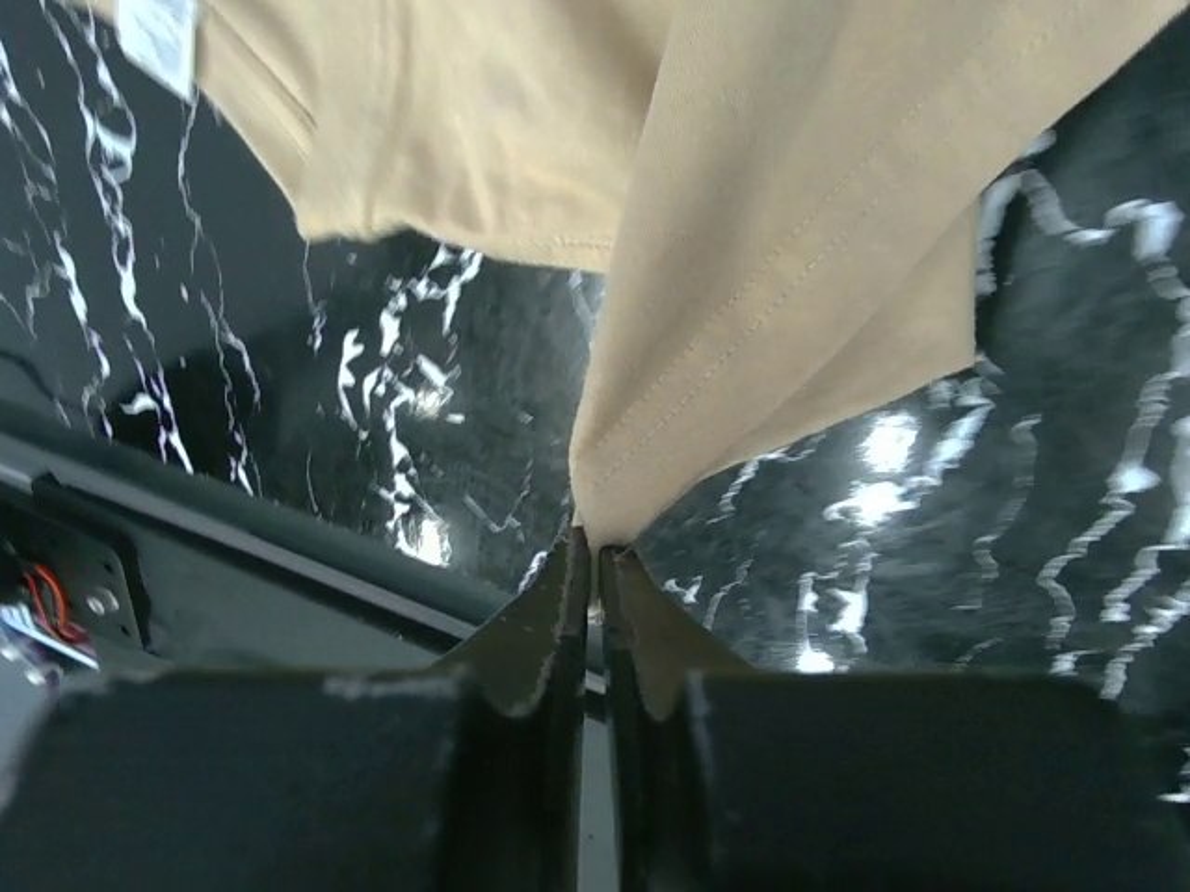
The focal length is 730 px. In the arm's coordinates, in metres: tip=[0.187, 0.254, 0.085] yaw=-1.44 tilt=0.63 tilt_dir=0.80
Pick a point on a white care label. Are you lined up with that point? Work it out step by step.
White care label: at (155, 28)
Where the gripper would land if it went straight down: (701, 433)
Offset right in the image ≈ -0.180 m
Offset up in the image ≈ 0.113 m
Image right, in the arm's axes = (cos(yaw), sin(yaw)) = (cos(-1.44), sin(-1.44)) = (0.130, -0.991)
Image up, in the arm's axes = (-sin(yaw), cos(yaw)) = (0.991, 0.130)
Move = offset right * image right + offset up * image up = -0.180 * (0.130, -0.991) + 0.113 * (0.991, 0.130) = (0.089, 0.193) m
Target = tip + move = (0.187, 0.254) + (0.089, 0.193) = (0.276, 0.447) m
Length of the move = sqrt(0.089^2 + 0.193^2) = 0.213 m
Lined up (within 0.02 m)? 0.213 >= 0.02, so no
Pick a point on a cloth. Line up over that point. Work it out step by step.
Cloth: at (770, 168)
Where the gripper would land if it went straight down: (701, 433)
Offset right in the image ≈ 0.019 m
Offset up in the image ≈ 0.072 m
Image right, in the arm's axes = (cos(yaw), sin(yaw)) = (cos(-1.44), sin(-1.44)) = (0.130, -0.991)
Image up, in the arm's axes = (-sin(yaw), cos(yaw)) = (0.991, 0.130)
Move = offset right * image right + offset up * image up = 0.019 * (0.130, -0.991) + 0.072 * (0.991, 0.130) = (0.074, -0.009) m
Target = tip + move = (0.187, 0.254) + (0.074, -0.009) = (0.261, 0.245) m
Length of the move = sqrt(0.074^2 + (-0.009)^2) = 0.075 m
Already lined up (within 0.02 m)? 0.075 >= 0.02, so no
